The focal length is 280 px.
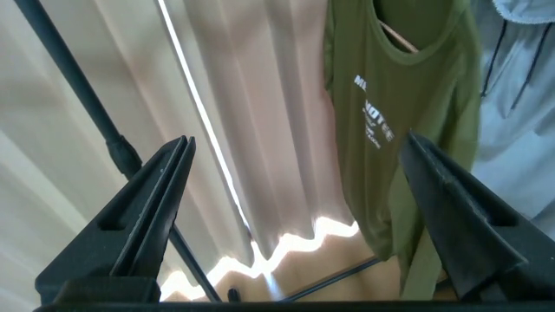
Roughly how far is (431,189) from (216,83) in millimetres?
568

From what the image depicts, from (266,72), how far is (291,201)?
0.490 meters

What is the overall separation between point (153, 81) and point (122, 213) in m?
0.580

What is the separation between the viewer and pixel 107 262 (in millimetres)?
91

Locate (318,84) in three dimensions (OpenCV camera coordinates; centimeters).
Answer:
(11.4, -18.0, 73.1)

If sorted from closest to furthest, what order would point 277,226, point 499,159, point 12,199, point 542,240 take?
point 542,240 → point 499,159 → point 12,199 → point 277,226

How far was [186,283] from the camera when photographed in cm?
108.9

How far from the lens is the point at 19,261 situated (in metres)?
0.828

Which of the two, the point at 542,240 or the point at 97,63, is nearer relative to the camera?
the point at 542,240

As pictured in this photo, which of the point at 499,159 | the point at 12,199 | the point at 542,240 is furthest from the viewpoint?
the point at 12,199

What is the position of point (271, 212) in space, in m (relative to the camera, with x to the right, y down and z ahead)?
(-0.010, 0.209, 1.012)

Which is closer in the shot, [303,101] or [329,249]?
[303,101]

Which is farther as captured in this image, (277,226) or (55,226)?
(277,226)

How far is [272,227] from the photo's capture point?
3.452 ft

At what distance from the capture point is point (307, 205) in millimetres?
1015

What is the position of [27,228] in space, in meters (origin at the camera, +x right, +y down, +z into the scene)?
(-0.681, 0.206, 0.770)

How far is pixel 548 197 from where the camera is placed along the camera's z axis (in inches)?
22.85

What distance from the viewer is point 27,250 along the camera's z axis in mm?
811

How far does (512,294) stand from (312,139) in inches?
30.01

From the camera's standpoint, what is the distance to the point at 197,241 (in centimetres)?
99.2

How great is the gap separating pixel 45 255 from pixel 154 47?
748 mm

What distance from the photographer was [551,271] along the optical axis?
85mm

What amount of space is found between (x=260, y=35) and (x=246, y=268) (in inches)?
33.90
